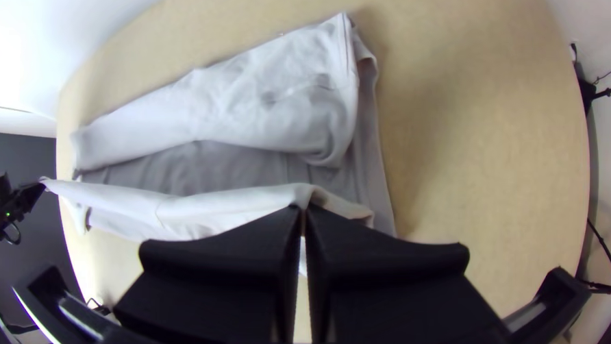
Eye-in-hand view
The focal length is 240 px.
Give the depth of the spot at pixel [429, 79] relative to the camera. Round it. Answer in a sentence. The spot at pixel [429, 79] sits 18 cm from the camera.
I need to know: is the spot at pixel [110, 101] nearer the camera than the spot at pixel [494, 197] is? No.
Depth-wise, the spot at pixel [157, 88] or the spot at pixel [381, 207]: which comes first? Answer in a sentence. Of the spot at pixel [157, 88] and the spot at pixel [381, 207], the camera is closer to the spot at pixel [381, 207].
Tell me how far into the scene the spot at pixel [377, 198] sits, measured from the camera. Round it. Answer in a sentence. The spot at pixel [377, 198] is at a depth of 20 cm.
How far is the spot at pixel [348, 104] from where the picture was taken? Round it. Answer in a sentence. The camera is separated from the spot at pixel [348, 104] by 18 cm.
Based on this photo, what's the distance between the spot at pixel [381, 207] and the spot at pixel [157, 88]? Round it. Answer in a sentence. The real-world distance between the spot at pixel [381, 207] and the spot at pixel [157, 88] is approximately 32 cm.
